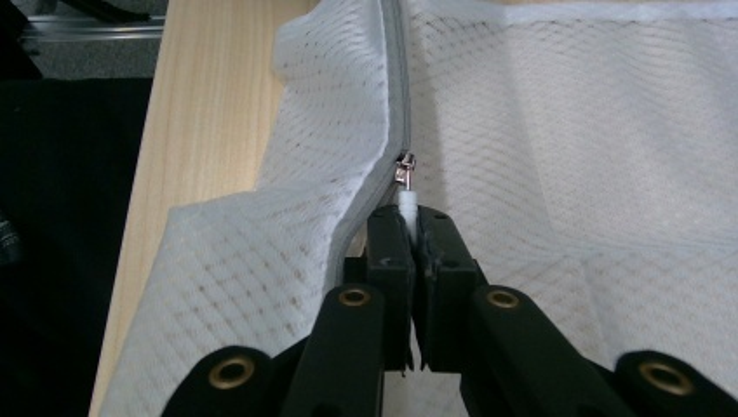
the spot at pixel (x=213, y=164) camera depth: 0.17 meters
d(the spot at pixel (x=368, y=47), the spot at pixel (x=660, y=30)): 0.17 meters
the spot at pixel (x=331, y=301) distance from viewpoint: 0.07 meters
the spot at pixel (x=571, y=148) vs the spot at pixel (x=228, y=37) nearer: the spot at pixel (x=571, y=148)
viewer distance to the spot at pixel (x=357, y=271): 0.09 meters
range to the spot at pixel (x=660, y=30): 0.20 meters
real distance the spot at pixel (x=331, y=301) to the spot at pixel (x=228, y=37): 0.19 meters
